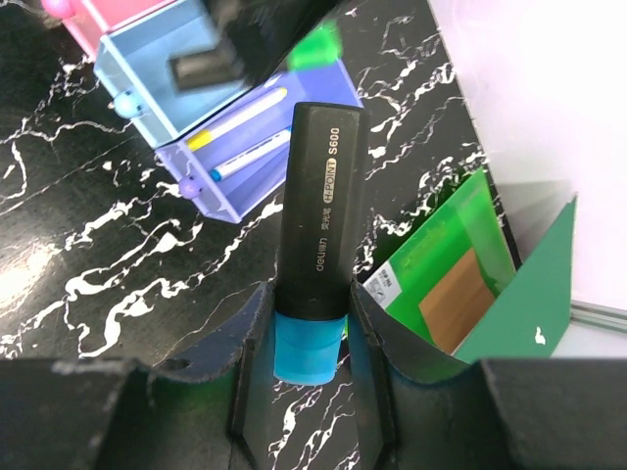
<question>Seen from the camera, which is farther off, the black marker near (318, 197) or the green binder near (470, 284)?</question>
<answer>green binder</answer>
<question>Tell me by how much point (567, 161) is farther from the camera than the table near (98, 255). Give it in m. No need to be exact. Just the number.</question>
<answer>0.19</answer>
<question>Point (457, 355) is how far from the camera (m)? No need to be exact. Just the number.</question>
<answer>0.38</answer>
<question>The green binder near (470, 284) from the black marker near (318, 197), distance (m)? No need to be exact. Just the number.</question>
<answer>0.52</answer>
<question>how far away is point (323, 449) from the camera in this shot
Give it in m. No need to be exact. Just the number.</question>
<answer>0.47</answer>
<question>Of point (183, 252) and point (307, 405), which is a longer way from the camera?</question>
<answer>point (307, 405)</answer>
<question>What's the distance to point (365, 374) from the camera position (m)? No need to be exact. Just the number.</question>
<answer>0.08</answer>
